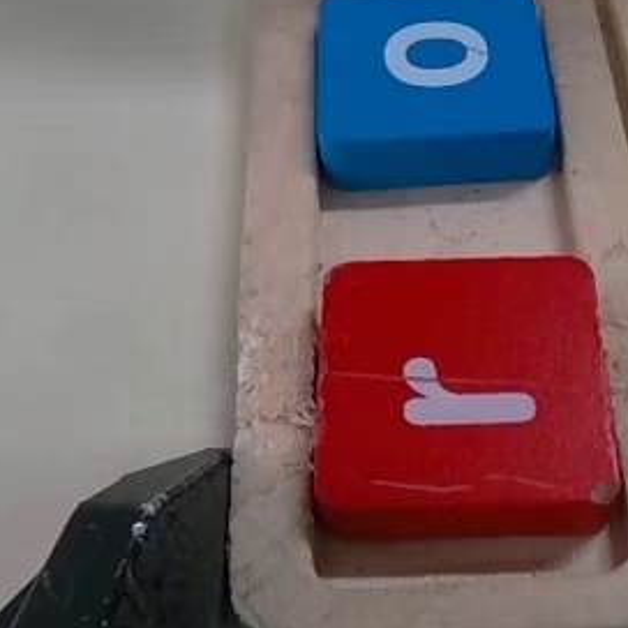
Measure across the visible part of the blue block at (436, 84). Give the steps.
True span ≈ 3.1 cm
Endpoints: (316, 92), (549, 78)
Span in the image = sqrt((549 - 316)^2 + (92 - 78)^2) = 233 px
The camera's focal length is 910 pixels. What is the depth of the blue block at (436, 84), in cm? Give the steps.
Distance from the camera = focal length * true span / span in the image = 910 * 3.1 / 233 = 12.1 cm
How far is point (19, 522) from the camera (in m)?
0.094
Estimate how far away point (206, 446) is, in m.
0.101
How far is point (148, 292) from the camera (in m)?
0.111
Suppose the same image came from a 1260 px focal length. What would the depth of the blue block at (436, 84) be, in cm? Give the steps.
Distance from the camera = focal length * true span / span in the image = 1260 * 3.1 / 233 = 16.8 cm
